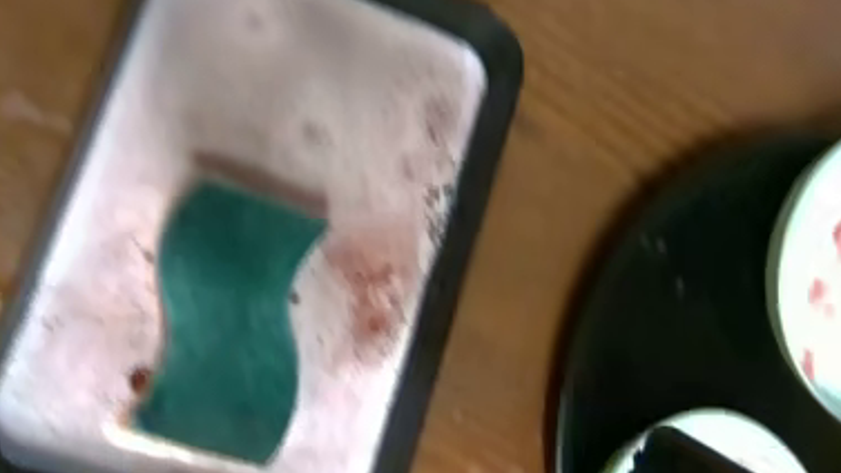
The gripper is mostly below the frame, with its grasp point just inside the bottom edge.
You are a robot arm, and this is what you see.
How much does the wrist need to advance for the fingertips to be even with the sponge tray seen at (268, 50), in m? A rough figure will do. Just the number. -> 0.27
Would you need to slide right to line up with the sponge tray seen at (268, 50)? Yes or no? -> no
